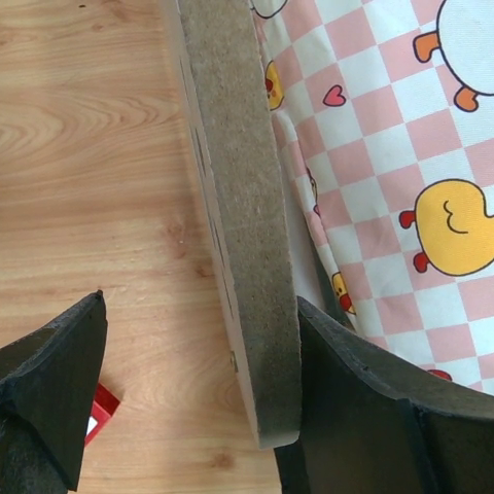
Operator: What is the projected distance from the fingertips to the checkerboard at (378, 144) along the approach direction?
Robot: 6 centimetres
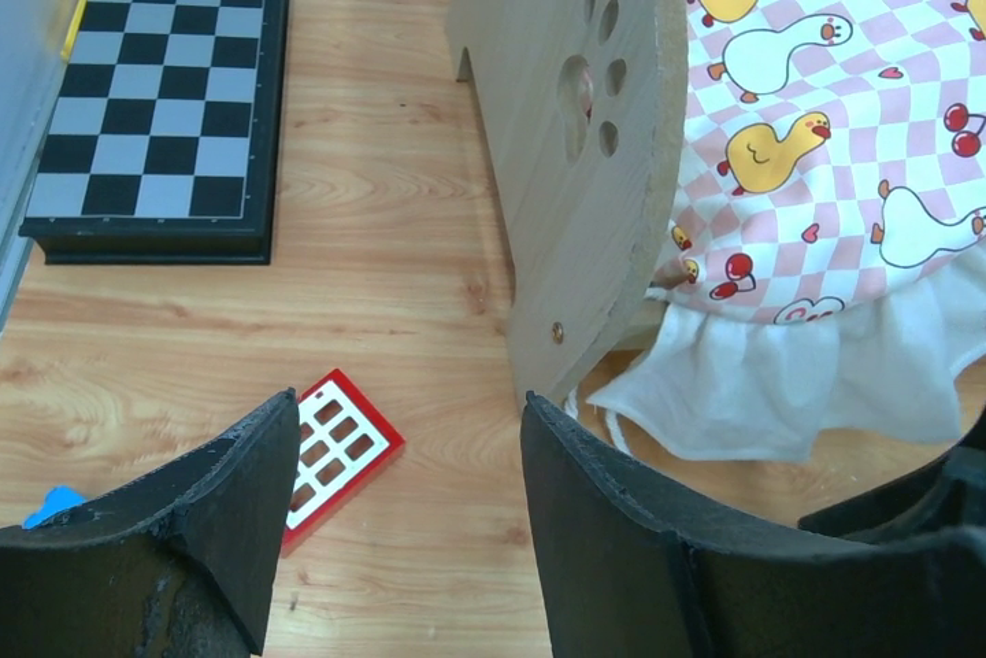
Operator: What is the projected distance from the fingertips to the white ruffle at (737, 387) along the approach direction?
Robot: 9 centimetres
